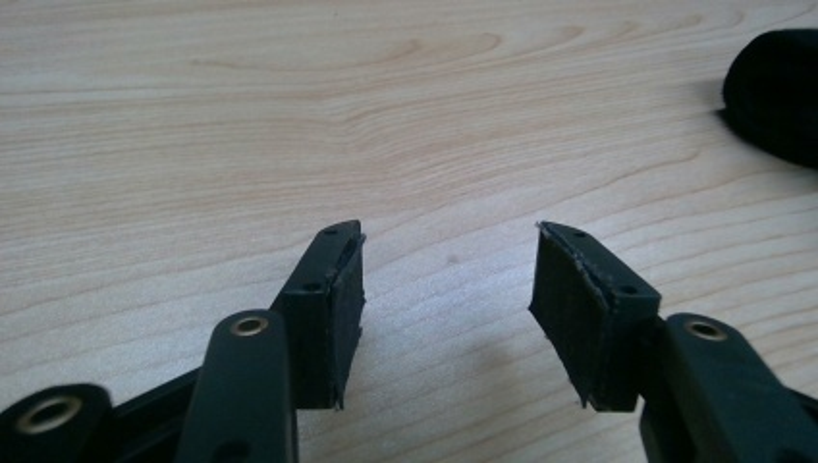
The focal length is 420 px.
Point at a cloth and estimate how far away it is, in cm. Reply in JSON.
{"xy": [778, 91], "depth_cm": 17.0}
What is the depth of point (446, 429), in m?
0.104
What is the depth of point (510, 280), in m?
0.129
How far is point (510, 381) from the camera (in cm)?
11.2
